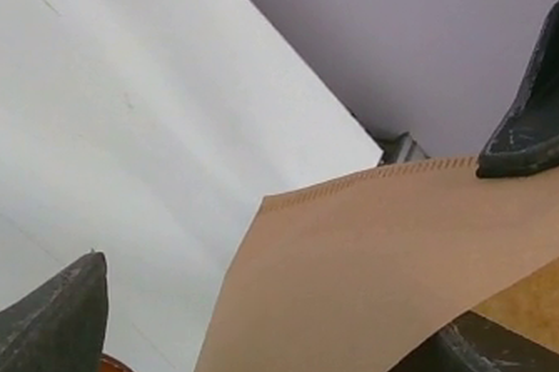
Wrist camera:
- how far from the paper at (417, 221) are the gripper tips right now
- About 4.3cm.
